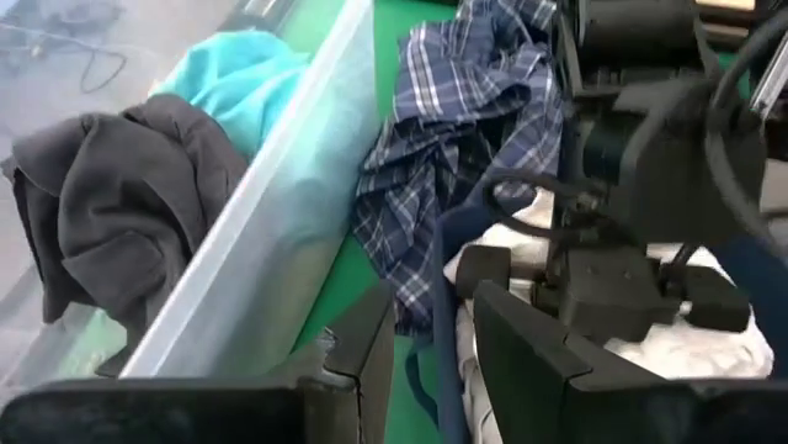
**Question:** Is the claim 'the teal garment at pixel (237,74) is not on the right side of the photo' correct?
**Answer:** Yes.

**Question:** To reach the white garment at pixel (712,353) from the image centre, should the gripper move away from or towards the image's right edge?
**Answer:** Towards.

